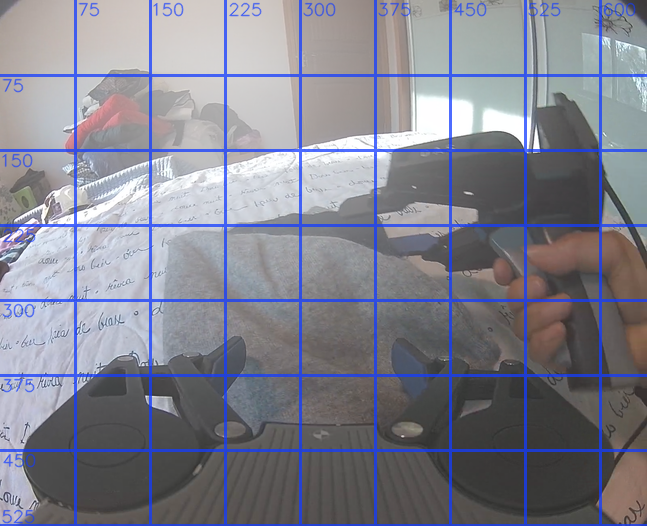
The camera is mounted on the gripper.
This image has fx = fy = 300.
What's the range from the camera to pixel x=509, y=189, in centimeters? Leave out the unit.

13.6

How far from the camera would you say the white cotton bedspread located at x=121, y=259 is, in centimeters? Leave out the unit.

34.9

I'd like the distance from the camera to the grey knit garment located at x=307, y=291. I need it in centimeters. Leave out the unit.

20.4

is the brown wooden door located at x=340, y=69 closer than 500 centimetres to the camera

Yes.

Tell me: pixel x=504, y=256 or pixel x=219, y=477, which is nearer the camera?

pixel x=219, y=477

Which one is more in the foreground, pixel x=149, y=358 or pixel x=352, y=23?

pixel x=149, y=358

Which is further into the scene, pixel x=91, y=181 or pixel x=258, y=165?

pixel x=91, y=181

